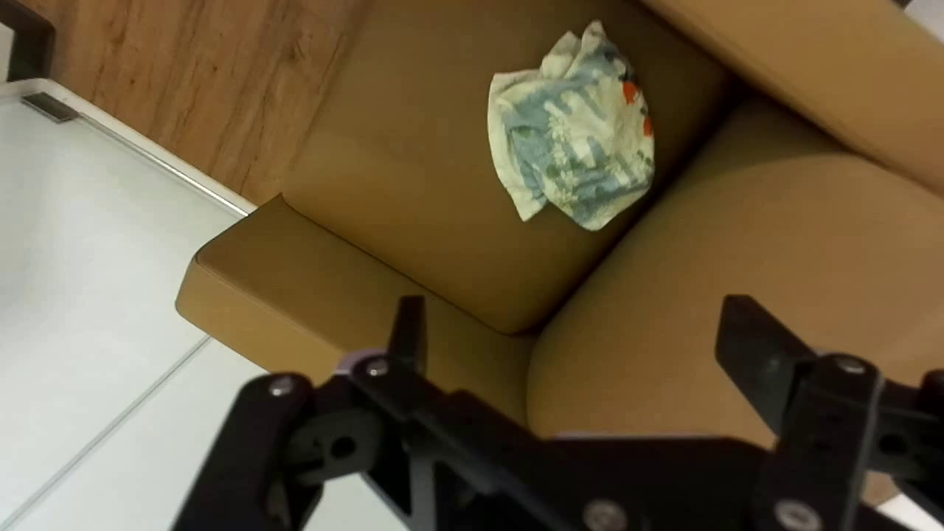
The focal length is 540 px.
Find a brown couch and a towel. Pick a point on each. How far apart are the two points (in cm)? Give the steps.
Brown couch: pixel (788, 214), depth ≈ 55.7 cm
Towel: pixel (571, 141), depth ≈ 73.7 cm
Gap across the image ≈ 22.4 cm
Depth gap = 73.7 - 55.7 = 18.0 cm
Straight-line distance = sqrt(gap across the image^2 + depth gap^2) = sqrt(22.4^2 + 18.0^2) = 28.7 cm
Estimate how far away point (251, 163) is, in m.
1.346
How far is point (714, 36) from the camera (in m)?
0.492
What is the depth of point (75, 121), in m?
1.349
